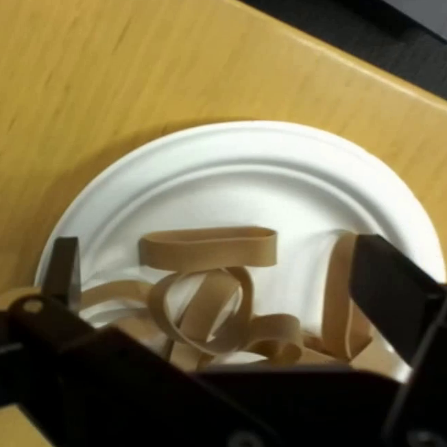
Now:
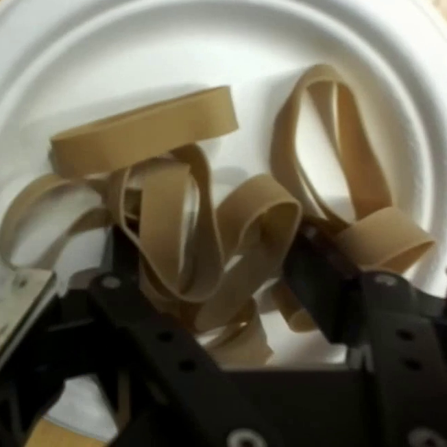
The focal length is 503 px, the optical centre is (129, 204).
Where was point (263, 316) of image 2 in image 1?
hidden
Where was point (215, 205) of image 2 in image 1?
[243, 302]
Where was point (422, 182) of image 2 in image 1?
hidden
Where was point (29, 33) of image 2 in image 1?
[123, 185]
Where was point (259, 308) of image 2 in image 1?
hidden
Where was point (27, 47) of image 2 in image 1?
[121, 194]
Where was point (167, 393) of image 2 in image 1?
on the gripper
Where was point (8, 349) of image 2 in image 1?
on the gripper
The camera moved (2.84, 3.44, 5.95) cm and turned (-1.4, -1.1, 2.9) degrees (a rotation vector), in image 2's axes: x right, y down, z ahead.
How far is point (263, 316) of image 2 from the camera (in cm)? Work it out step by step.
Match in image 1: hidden, so can't triangulate
Depth by eye ~ 17.2 cm
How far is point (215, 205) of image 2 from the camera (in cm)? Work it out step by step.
Match in image 1: (243, 302)
Lens distortion: small
Corrected for the turn = (243, 302) rotated by (1.4, 1.1, -2.9) degrees = (257, 284)
Shift in y = 284 - 205 = 79 px
Pixels from centre = 284 - 204 = 80 px
Depth = (focal length * move down - pixels from centre * move ahead) / shift = (503 * 3.44 - 80 * 5.95) / 79 = (1730.32 - 476) / 79 = 1254.32 / 79 = 15.9 cm
